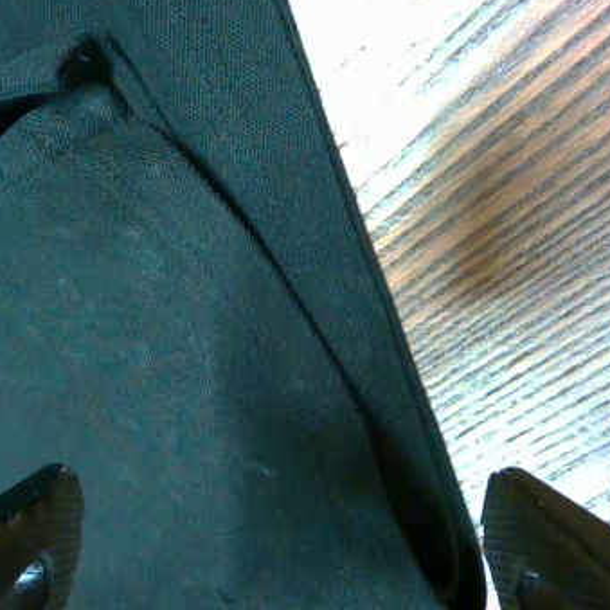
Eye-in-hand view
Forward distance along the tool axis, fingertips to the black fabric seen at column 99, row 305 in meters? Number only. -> 0.065
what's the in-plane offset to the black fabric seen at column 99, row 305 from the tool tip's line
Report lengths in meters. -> 0.048 left / 0.002 up
